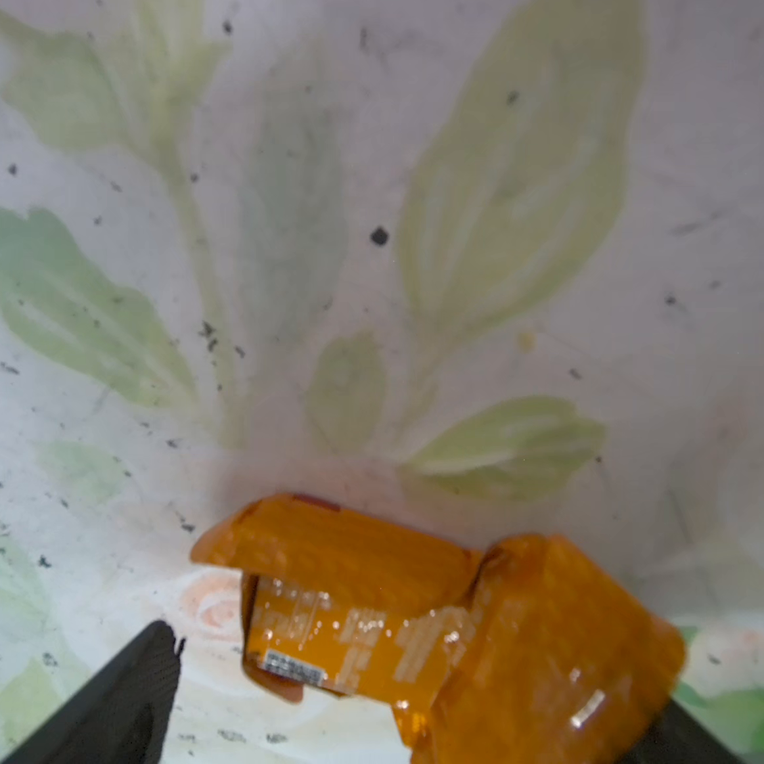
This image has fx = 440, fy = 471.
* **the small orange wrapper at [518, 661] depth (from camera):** 2.9 in
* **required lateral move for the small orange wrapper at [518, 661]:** right
